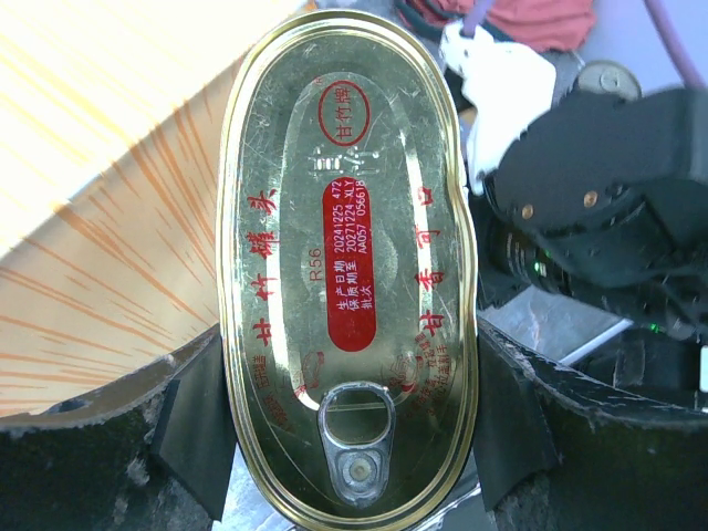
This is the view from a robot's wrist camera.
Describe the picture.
Two black gripper fingers hold an oval, gold-toned can with a pull tab and red Chinese printing, with a patterned surface on the left and dark equipment on the right.

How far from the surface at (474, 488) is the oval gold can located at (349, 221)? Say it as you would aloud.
forty centimetres

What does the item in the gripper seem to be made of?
It seems to be made of shiny metal.

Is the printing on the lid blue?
No, it's mainly red.

